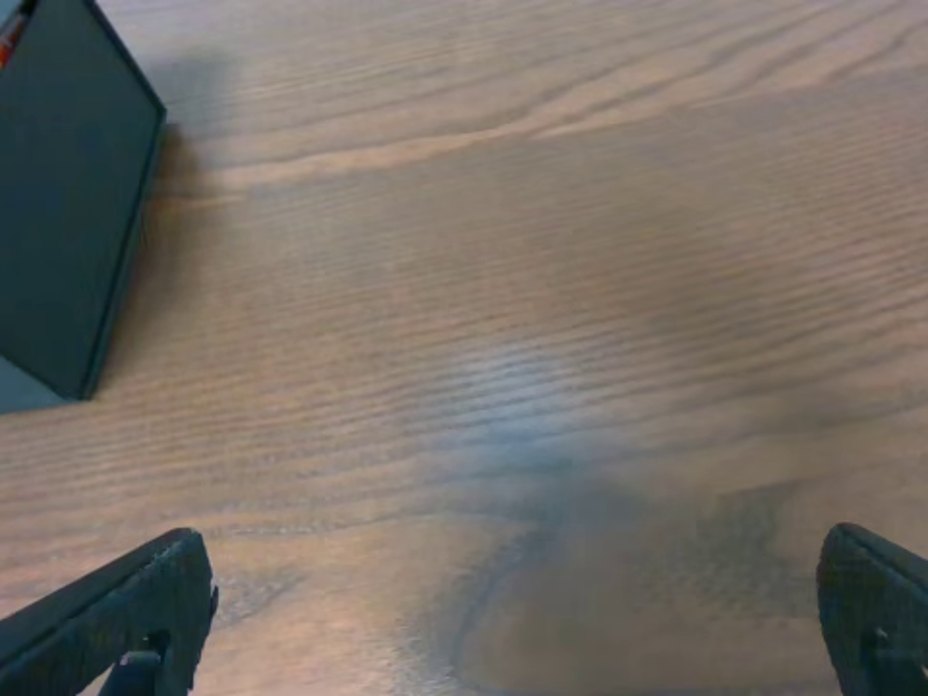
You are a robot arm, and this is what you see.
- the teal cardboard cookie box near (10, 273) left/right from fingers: Left: 6.7in
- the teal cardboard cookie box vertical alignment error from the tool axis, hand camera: Up: 0.2in
